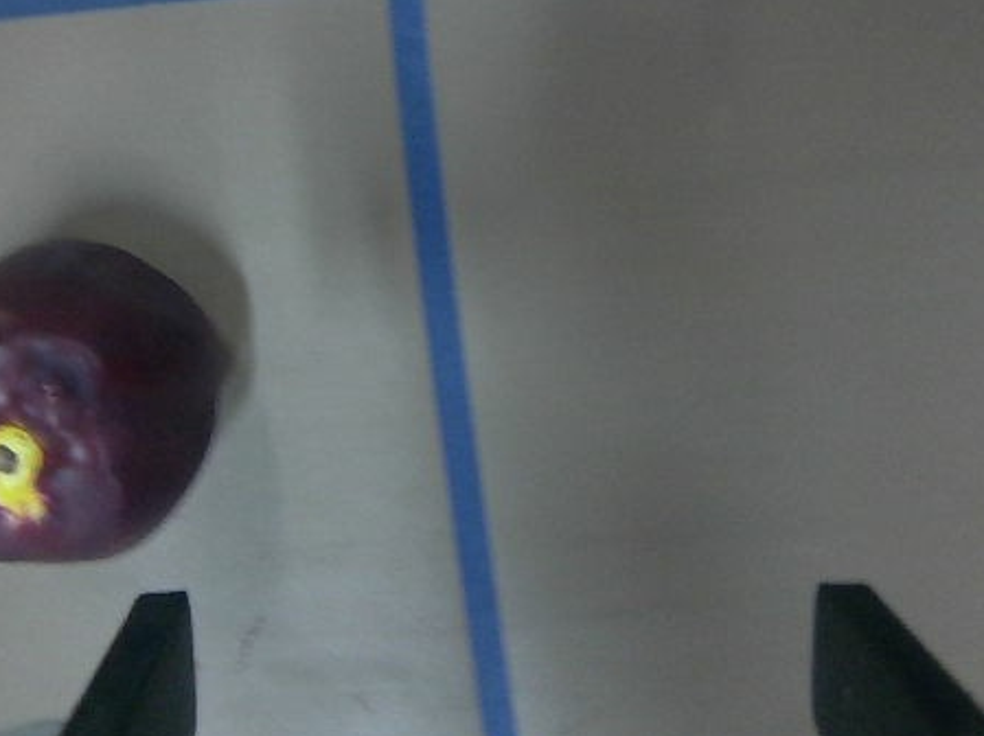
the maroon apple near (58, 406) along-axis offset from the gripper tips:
7.5 cm.
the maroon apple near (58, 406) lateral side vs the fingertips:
Left.
